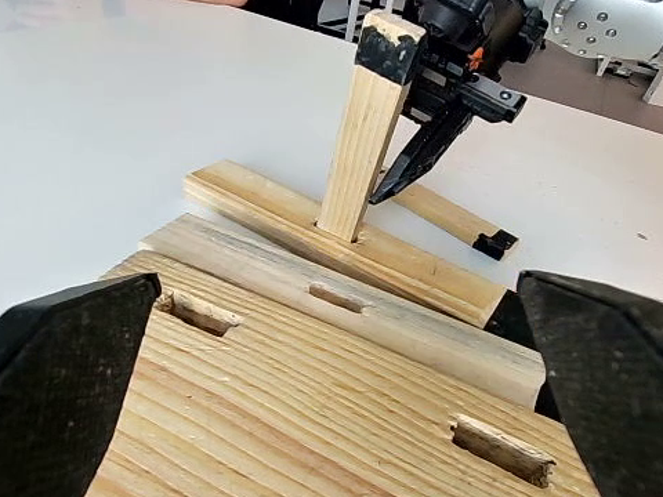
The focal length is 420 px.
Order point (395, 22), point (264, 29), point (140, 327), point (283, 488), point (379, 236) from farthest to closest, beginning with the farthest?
1. point (264, 29)
2. point (379, 236)
3. point (395, 22)
4. point (283, 488)
5. point (140, 327)

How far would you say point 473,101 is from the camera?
22.9cm

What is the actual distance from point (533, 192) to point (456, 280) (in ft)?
0.615

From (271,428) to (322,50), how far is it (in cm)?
59.6

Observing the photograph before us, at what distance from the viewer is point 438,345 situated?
0.669ft

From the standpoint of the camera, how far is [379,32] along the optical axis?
0.193m

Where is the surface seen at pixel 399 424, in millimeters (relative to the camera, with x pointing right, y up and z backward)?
(27, -70, -165)

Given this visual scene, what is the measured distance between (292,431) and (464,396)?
0.077 m

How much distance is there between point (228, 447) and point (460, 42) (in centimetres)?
20.7

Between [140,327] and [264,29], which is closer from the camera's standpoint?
[140,327]

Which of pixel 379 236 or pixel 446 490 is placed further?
pixel 379 236

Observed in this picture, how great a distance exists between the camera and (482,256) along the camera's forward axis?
0.300 m

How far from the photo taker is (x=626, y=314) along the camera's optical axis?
0.065 metres

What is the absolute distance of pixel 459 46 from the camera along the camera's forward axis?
21.0 cm

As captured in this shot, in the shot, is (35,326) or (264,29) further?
(264,29)

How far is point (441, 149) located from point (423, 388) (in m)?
0.140

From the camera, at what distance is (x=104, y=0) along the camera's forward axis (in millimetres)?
650

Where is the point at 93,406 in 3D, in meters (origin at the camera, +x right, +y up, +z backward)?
(-0.040, -0.027, -0.070)

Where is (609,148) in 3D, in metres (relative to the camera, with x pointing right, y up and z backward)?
(0.323, 0.116, -0.494)

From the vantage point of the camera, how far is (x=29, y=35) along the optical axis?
1.599 ft

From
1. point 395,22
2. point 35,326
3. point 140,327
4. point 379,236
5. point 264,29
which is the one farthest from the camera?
point 264,29

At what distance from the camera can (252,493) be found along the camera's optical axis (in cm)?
13.6

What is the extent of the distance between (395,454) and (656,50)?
0.278 m
